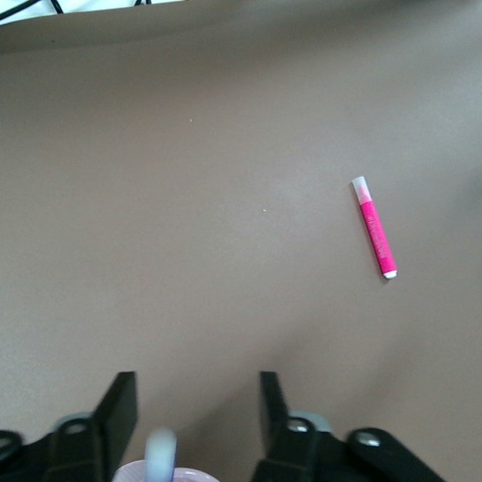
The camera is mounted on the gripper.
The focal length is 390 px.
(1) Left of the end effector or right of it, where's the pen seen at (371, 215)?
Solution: Looks like right.
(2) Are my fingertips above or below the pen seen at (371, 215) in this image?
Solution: In the image, the fingertips are below the pen seen at (371, 215).
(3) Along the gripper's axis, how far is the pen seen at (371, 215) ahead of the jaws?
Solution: Approximately 307 mm.
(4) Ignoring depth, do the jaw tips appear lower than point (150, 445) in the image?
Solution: No.
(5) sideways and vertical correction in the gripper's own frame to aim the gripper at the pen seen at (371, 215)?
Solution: Move 189 mm to the right and 71 mm up.
